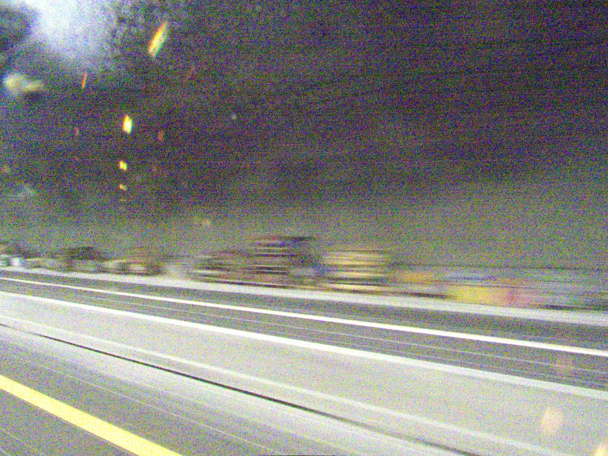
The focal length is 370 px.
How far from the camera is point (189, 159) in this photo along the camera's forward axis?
13640mm

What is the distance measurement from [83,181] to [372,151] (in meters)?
14.4

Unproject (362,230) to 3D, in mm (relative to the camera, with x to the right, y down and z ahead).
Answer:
(1712, 78, 10915)

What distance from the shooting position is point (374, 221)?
10.7 m

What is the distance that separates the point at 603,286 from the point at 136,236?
53.3 feet

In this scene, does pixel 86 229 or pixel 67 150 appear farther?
pixel 86 229

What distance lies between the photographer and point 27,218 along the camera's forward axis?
21808mm

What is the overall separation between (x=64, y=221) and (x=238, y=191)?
1236 centimetres

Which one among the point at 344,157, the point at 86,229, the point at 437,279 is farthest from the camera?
the point at 86,229

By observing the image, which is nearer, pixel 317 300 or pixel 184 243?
pixel 317 300

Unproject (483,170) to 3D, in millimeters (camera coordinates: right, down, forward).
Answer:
(4318, -1340, 9097)

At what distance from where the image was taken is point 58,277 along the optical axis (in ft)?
46.5

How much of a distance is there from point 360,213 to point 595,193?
543 centimetres

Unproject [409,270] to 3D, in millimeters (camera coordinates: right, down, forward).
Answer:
(2823, 1101, 10057)

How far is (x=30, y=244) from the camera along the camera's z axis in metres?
21.6

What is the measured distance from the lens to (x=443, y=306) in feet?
26.8

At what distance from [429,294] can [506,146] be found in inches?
147

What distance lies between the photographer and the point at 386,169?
10.3 meters

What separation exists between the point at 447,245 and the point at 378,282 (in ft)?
6.92

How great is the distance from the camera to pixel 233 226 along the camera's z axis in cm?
1350

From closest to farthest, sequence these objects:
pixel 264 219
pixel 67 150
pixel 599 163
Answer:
pixel 599 163, pixel 264 219, pixel 67 150

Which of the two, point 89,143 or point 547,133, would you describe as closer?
point 547,133

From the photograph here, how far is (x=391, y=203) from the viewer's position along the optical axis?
10.4 meters
